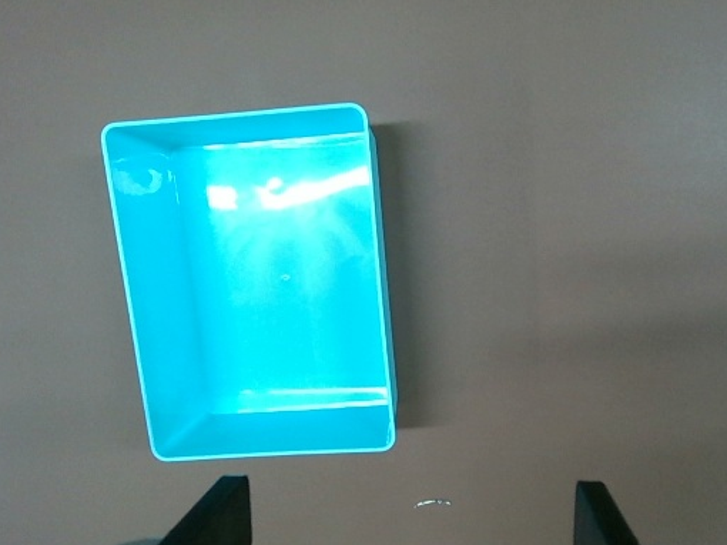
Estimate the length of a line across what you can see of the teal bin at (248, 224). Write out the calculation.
Physical size ≈ 32.7 cm
Opposite edges: (236, 112), (264, 455)
Size in the image = √((264 − 236)² + (455 − 112)²) = 344 px
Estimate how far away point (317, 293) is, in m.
0.607
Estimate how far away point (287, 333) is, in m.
0.616
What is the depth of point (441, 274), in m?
0.599
